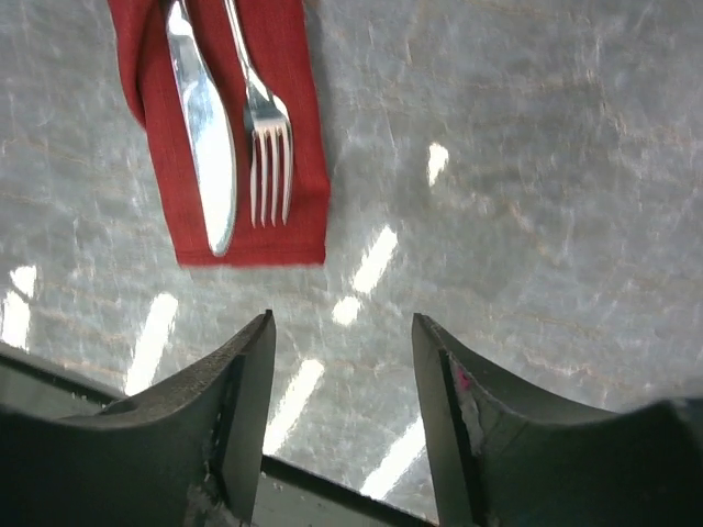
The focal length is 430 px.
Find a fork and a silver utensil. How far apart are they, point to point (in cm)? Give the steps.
Fork: at (267, 121), depth: about 21.0 cm
Silver utensil: at (205, 120), depth: about 20.5 cm
Offset across the image: about 2.9 cm
Depth offset = 21.0 - 20.5 = 0.5 cm
Straight-line distance = sqrt(offset across the image^2 + depth offset^2) = sqrt(2.9^2 + 0.5^2) = 2.9 cm
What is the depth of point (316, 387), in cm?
30.4
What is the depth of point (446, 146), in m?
0.227
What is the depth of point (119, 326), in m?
0.295
